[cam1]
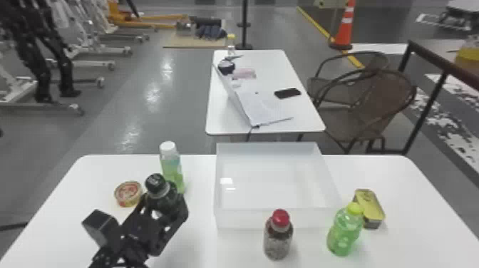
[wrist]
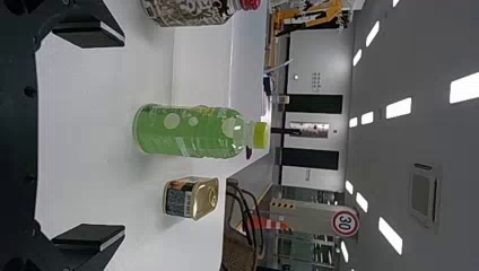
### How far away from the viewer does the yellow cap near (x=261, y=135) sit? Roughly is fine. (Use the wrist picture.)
11 inches

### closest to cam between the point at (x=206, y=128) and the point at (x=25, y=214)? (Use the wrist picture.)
The point at (x=25, y=214)

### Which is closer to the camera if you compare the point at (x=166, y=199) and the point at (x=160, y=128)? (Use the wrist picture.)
The point at (x=160, y=128)

